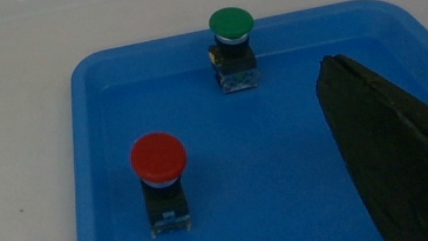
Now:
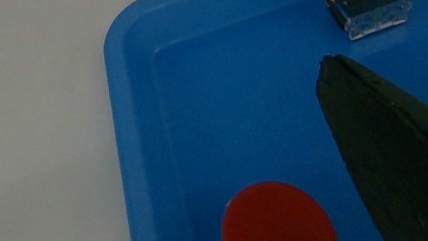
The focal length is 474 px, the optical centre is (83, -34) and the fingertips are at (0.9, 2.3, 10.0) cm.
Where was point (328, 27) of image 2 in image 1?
[212, 85]
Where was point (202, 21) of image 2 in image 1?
[136, 73]
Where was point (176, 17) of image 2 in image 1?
[121, 66]
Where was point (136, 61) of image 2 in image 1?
[92, 91]
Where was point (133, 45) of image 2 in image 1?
[91, 80]
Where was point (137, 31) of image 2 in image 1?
[95, 71]
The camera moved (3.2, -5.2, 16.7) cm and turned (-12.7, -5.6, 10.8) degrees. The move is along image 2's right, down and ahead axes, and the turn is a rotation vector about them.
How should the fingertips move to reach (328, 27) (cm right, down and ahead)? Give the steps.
Same point in image 1: (212, 85)
Lens distortion: small
With the camera's turn undone = (212, 85) rotated by (12.7, 5.6, -10.8) degrees = (270, -50)
Disparity in y = -50 - 27 = -77 px
Pixels from centre = -50 - (-34) = -16 px
Depth = (focal length * move down - pixels from centre * move ahead) / disparity = (474 * (-5.2) - (-16) * 16.7) / (-77) = (-2464.8 - (-267.2)) / (-77) = -2197.6 / (-77) = 28.5 cm
Right of the camera ≈ 15.0 cm
Down from the camera ≈ 3.7 cm
Offset = (right, down, depth) - fingertips = (15.0, 3.7, 28.5) - (0.9, 2.3, 10.0) = (14.1, 1.4, 18.5) cm
Would the fingertips close on that exact spot? no
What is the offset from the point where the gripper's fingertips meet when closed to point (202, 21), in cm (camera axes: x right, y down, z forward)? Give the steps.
Same point in image 1: (136, 73)
Lens distortion: small
With the camera's turn undone = (136, 73) rotated by (12.7, 5.6, -10.8) degrees = (191, -48)
Disparity in y = -48 - 21 = -69 px
Pixels from centre = -48 - (-34) = -14 px
Depth = (focal length * move down - pixels from centre * move ahead) / disparity = (474 * (-5.2) - (-14) * 16.7) / (-69) = (-2464.8 - (-233.8)) / (-69) = -2231 / (-69) = 32.3 cm
Right of the camera = (x - centre x) * depth / focal length = (202 - 83) * 32.3 / 474 = 8.1 cm
Down from the camera = (y - centre y) * depth / focal length = (21 - (-34)) * 32.3 / 474 = 3.7 cm
Offset = (right, down, depth) - fingertips = (8.1, 3.7, 32.3) - (0.9, 2.3, 10.0) = (7.2, 1.4, 22.3) cm
Would the fingertips close on that exact spot? no
